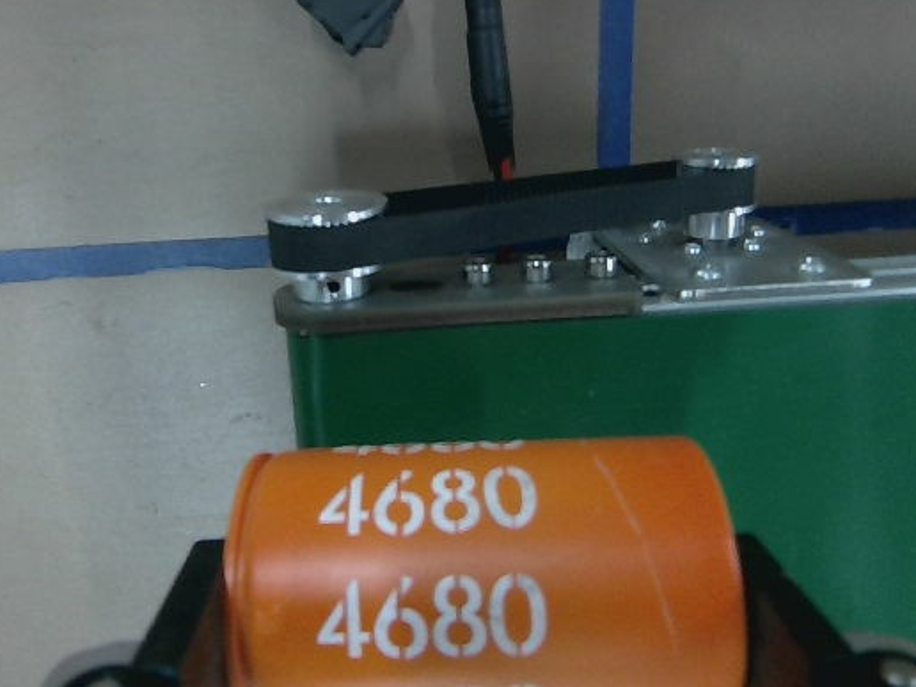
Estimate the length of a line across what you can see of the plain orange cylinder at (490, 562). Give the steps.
True size ≈ 8.1 cm
Edges: (226, 562), (737, 562)
Size in the image = 737 - 226 = 511 px
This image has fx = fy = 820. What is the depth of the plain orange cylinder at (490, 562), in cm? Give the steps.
Depth = focal length * true size / size in the image = 820 * 8.1 / 511 = 13.0 cm
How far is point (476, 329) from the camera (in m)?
0.183
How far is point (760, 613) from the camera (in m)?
0.125
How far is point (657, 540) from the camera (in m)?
0.130
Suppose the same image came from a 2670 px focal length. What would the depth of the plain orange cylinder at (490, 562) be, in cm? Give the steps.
Depth = focal length * true size / size in the image = 2670 * 8.1 / 511 = 42.3 cm
